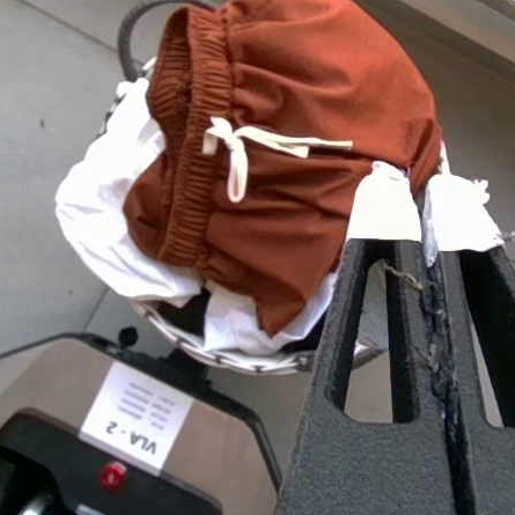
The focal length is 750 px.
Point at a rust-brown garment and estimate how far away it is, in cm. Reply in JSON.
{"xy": [286, 63], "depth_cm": 66.2}
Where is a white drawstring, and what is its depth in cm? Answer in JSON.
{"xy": [296, 147], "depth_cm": 65.8}
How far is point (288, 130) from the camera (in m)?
0.662
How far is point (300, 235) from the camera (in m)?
0.684
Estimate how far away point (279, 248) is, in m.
0.688
